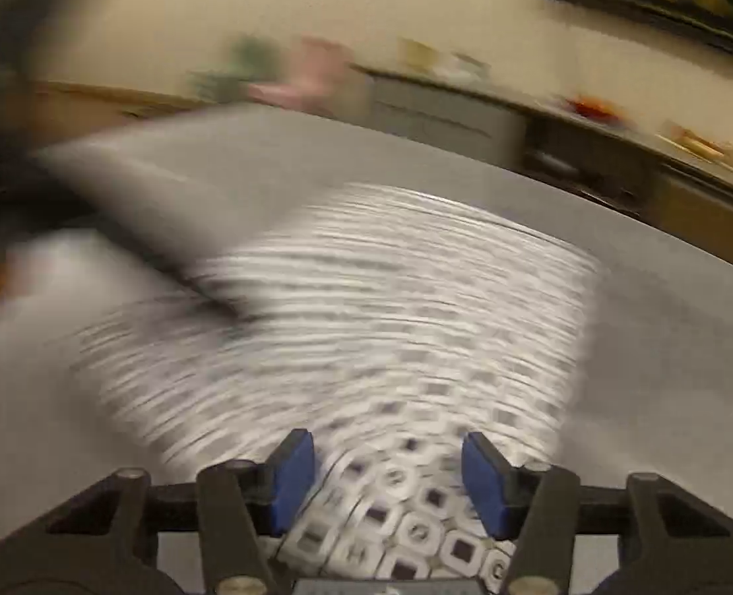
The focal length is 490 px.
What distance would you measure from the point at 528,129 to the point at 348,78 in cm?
92.6

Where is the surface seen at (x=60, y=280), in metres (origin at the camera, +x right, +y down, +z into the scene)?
(-0.251, -0.018, 0.347)

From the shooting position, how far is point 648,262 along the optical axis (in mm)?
510

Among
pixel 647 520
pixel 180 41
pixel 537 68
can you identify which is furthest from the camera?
pixel 180 41

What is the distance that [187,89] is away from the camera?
2.25 meters

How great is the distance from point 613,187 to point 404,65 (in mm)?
995

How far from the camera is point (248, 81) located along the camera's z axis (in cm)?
230.5

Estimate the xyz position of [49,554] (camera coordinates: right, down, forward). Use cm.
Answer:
(-4.7, 3.6, 5.4)

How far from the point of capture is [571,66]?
156.2cm

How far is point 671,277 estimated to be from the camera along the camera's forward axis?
1.582 ft

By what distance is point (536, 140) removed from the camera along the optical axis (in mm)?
1612

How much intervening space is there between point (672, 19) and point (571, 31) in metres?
0.40

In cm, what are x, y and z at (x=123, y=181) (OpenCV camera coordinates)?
(-30.3, -14.9, 55.1)

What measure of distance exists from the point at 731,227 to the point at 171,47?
294.7 centimetres

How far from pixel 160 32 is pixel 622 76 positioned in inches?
101.38

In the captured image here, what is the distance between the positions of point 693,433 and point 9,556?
357mm

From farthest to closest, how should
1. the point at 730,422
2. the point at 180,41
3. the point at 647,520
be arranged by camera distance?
the point at 180,41, the point at 730,422, the point at 647,520

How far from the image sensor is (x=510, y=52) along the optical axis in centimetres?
166.6

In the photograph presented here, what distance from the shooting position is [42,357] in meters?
0.27

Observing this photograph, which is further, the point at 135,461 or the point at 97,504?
the point at 135,461

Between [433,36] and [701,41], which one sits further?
[433,36]

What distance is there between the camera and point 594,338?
356mm
